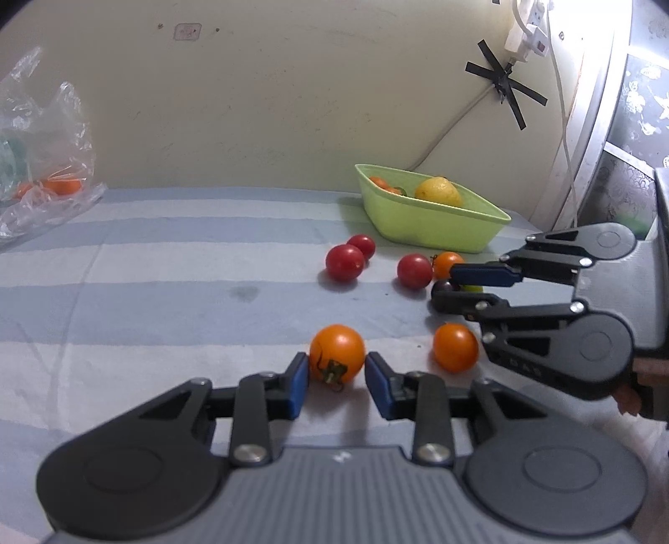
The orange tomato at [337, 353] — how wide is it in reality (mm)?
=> Approx. 29 mm.
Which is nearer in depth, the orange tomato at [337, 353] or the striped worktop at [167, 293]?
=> The orange tomato.
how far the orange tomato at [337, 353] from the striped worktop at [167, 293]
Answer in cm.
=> Approx. 13.7 cm.
